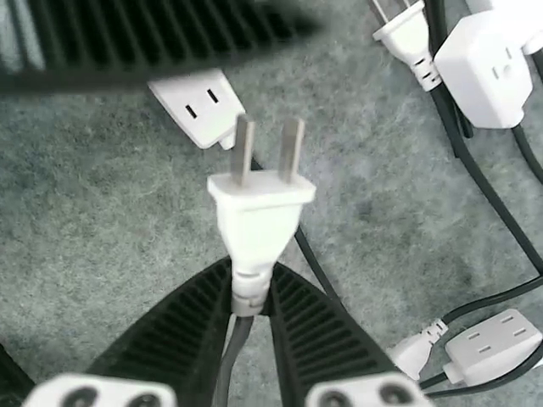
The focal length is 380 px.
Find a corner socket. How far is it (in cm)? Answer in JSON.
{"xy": [492, 343], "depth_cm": 21.7}
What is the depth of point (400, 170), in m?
0.20
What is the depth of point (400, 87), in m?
0.19
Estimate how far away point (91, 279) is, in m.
0.21
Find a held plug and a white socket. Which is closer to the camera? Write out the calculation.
Held plug: pixel (259, 208), depth: about 10.3 cm
White socket: pixel (197, 105), depth: about 16.7 cm
Compare the depths: 10.3 < 16.7
Closer to the camera: held plug
